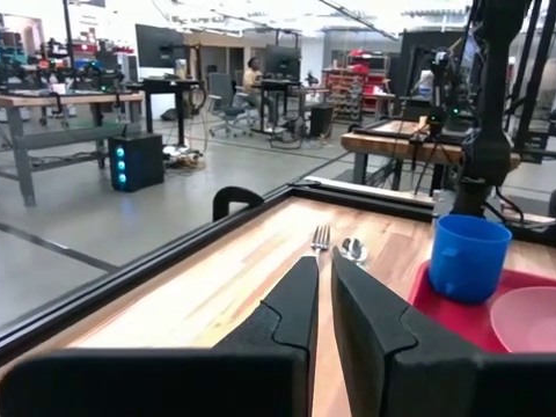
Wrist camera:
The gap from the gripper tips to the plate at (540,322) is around 437 millimetres.
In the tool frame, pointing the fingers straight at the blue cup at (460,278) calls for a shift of 190 millimetres to the right and 175 millimetres down.
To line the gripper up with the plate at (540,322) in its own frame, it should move 274 millimetres to the right and 213 millimetres down.
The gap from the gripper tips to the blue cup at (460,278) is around 398 millimetres.
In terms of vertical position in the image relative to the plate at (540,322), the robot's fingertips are further up.
